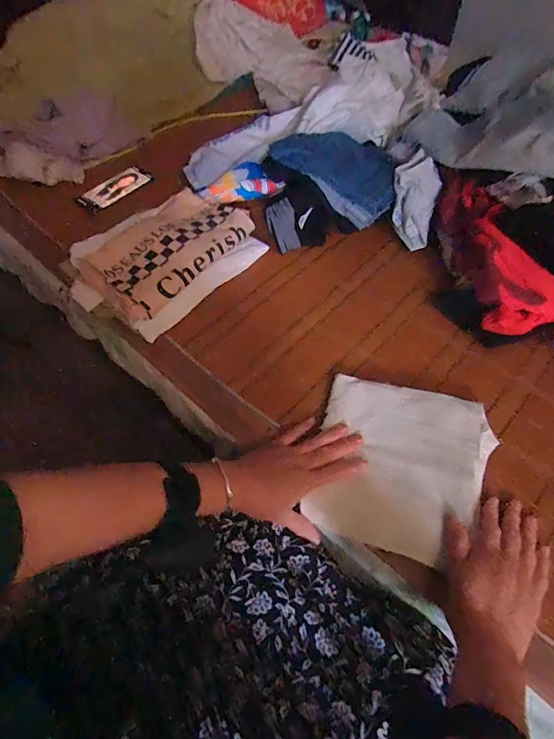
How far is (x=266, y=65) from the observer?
3.771 feet

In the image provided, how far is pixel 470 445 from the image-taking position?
1.644 feet

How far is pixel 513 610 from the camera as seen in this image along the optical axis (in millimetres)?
390

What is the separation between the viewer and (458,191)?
66.7 centimetres

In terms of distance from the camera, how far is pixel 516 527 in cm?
45.1

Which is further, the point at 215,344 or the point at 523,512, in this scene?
the point at 215,344

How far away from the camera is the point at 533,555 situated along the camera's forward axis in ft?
1.41

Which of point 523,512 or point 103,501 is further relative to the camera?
point 523,512

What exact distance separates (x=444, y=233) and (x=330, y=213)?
0.665 feet

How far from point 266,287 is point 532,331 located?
418 mm

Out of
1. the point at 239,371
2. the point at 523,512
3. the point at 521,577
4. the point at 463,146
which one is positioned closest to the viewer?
the point at 521,577

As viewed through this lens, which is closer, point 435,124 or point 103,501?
point 103,501

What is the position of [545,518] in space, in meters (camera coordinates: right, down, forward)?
(0.318, 0.175, 0.472)

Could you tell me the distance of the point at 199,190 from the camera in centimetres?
80.3

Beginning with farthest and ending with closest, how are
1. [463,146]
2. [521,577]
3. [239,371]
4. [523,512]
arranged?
[463,146] → [239,371] → [523,512] → [521,577]

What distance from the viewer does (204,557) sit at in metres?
0.45

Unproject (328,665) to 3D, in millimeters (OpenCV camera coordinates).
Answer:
(52, 300, 406)

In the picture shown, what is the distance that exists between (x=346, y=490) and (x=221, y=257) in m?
0.44

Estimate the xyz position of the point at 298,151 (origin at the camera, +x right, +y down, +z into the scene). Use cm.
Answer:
(3.9, -38.9, 71.6)

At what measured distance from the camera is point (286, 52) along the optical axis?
1164 mm

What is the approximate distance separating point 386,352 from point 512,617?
0.36m

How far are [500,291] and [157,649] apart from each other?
633 mm

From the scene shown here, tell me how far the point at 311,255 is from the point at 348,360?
0.24 metres
